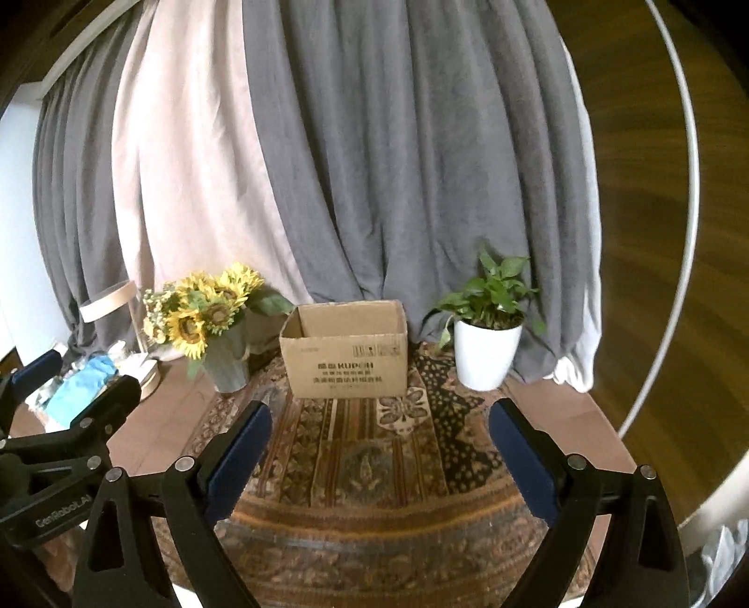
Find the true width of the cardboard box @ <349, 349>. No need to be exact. 23 cm
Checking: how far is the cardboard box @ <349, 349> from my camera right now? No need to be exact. 50 cm
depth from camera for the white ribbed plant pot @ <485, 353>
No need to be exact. 51 cm
